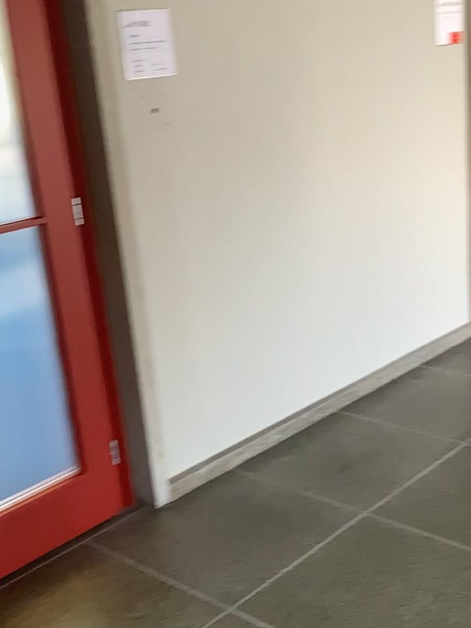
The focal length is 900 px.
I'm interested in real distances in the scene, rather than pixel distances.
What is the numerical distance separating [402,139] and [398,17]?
1.77 feet

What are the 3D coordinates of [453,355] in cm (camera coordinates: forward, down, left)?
(454, 21, -110)

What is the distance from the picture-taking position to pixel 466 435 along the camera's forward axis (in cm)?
363

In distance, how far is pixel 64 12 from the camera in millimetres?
2801

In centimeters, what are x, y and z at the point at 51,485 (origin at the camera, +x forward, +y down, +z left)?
(305, 58, 62)

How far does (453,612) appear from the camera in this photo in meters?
2.50

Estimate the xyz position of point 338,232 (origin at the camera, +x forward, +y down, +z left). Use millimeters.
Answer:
(3890, -353, -449)

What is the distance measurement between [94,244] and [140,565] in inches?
41.5

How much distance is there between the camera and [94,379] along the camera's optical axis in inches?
122

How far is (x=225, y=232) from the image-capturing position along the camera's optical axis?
3.39 meters

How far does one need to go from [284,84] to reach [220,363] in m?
1.11

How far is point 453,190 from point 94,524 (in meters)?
2.52

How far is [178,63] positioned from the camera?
3.12m

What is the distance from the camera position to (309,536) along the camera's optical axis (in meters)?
2.97

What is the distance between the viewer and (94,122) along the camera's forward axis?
9.54 feet

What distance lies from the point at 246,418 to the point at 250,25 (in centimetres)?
151

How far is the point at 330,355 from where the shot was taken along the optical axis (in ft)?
13.0
